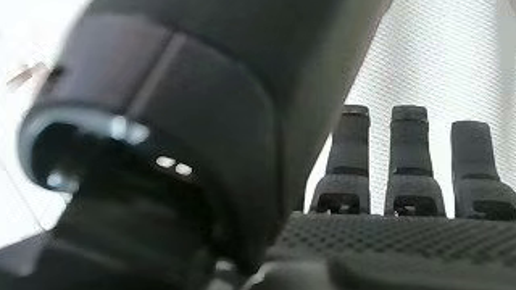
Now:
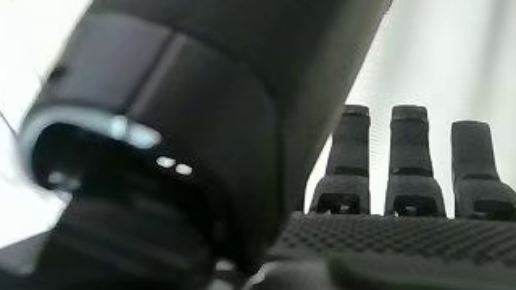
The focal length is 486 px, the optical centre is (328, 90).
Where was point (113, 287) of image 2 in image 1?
on the gripper
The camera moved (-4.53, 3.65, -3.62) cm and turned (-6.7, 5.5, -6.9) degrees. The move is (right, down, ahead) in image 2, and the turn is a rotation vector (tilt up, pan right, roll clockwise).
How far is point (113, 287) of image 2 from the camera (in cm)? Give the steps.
In image 1: it moves with the camera, so can't triangulate
Depth ≈ 4.8 cm
